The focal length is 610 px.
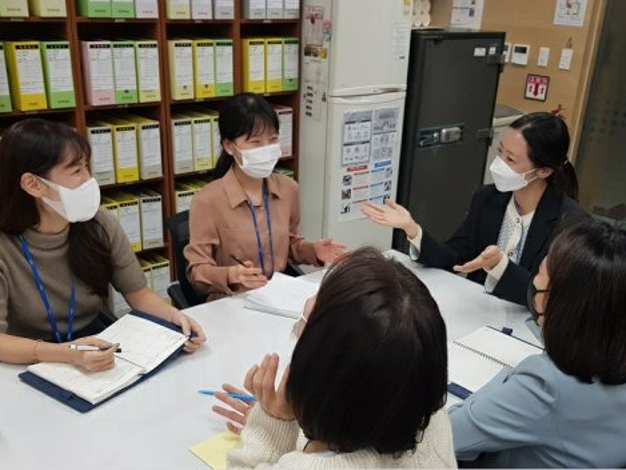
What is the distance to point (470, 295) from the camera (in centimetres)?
202

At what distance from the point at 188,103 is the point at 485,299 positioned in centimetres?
205

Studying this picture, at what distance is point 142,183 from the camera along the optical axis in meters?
3.31

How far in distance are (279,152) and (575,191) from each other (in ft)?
3.58

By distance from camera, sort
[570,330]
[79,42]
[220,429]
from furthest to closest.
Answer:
[79,42] > [220,429] > [570,330]

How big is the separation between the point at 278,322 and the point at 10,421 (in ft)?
2.42

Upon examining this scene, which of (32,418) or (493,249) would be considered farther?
(493,249)

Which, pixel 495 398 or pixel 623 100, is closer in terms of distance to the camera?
pixel 495 398

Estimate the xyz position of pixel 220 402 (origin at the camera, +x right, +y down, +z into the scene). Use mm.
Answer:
(-213, 388, 1418)

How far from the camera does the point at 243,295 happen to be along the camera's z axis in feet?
6.35

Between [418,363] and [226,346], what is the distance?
95cm

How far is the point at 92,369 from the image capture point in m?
1.45

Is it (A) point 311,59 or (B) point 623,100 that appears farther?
(B) point 623,100

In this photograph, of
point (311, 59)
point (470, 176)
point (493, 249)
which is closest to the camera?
point (493, 249)

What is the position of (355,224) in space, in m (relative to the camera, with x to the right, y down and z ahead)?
(0.26, -0.06, 3.66)

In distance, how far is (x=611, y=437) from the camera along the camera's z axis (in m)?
1.16

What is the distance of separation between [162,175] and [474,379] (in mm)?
2133

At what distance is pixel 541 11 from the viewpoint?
439 cm

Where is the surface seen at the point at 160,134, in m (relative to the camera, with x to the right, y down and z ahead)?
(-0.76, -0.51, 3.09)

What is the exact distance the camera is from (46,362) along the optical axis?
149cm

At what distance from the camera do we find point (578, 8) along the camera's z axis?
13.8 feet

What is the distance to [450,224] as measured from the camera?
13.2ft

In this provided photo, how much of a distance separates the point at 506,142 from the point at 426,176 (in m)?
1.65
